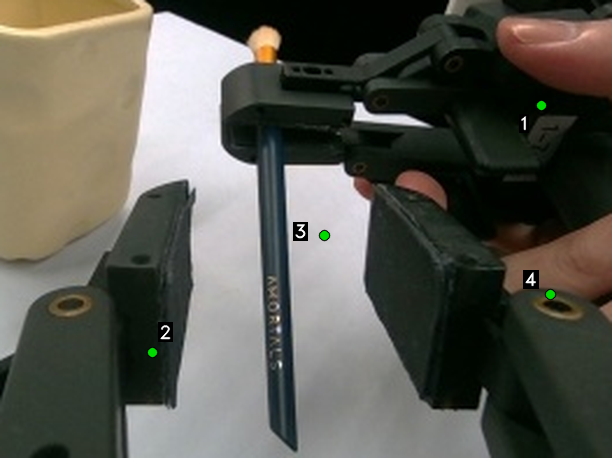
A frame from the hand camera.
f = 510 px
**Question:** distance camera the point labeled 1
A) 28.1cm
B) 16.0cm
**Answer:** B) 16.0cm

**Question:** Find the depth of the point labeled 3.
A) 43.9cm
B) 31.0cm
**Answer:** B) 31.0cm

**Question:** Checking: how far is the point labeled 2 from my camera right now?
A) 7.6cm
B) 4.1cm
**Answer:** A) 7.6cm

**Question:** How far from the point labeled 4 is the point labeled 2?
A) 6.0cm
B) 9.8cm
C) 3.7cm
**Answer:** A) 6.0cm

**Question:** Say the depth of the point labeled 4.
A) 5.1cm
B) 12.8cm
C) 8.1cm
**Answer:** C) 8.1cm

